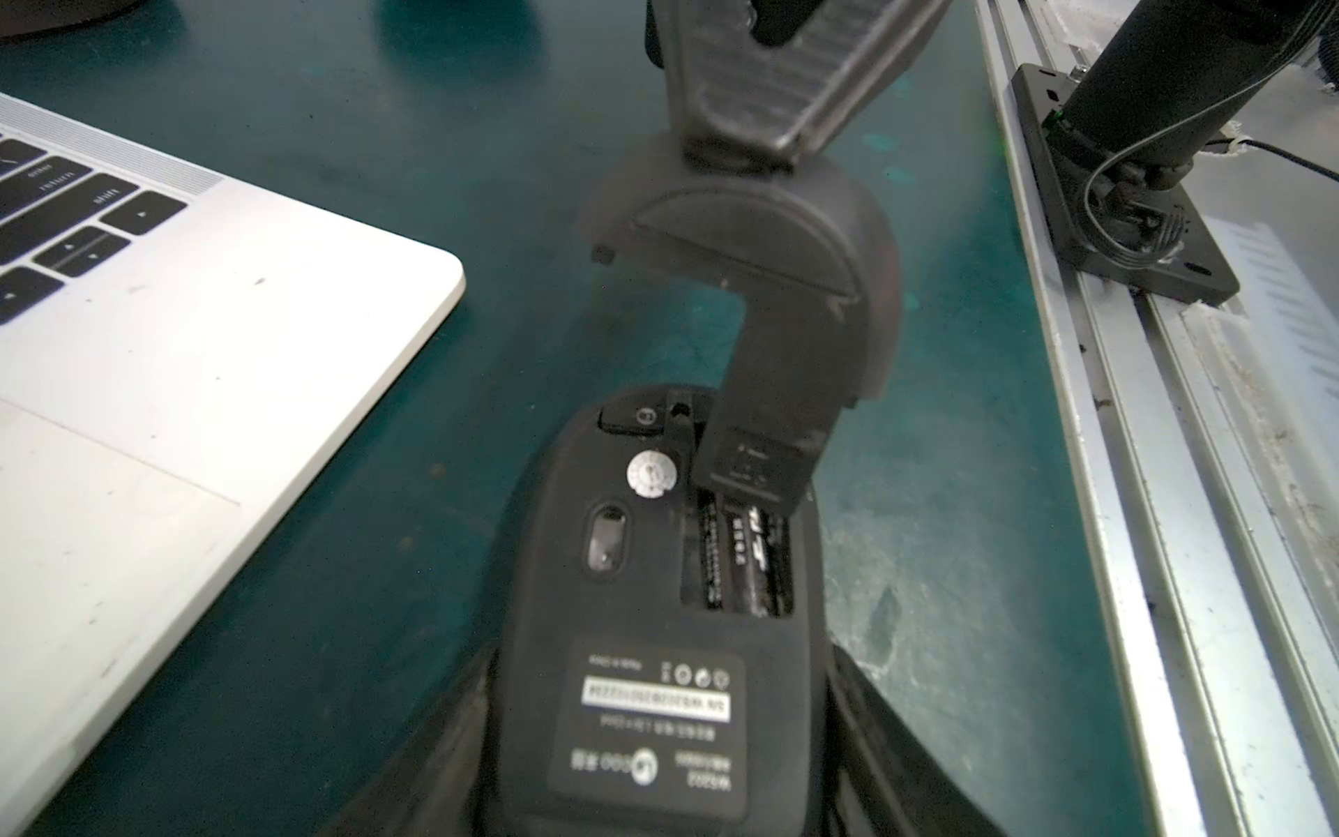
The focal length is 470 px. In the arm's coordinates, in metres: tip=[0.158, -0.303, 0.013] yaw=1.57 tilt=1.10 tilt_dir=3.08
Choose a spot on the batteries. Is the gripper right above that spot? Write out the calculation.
Batteries: at (740, 557)
Going straight down, the gripper lands at: (663, 671)
Error right in the picture ≈ 0.011 m
Error up in the picture ≈ 0.014 m
Picture right, in the arm's axes = (cos(yaw), sin(yaw)) = (cos(1.57), sin(1.57)) = (0.001, 1.000)
Picture up, in the arm's axes = (-sin(yaw), cos(yaw)) = (-1.000, 0.001)
Move = error right · picture right + error up · picture up = 0.011 · (0.001, 1.000) + 0.014 · (-1.000, 0.001) = (-0.014, 0.011) m
New position = tip + move = (0.158, -0.303) + (-0.014, 0.011) = (0.144, -0.292) m
Distance to move = √((-0.014)² + 0.011²) = 0.018 m
Lined up (within 0.02 m)? 0.018 < 0.02, so yes
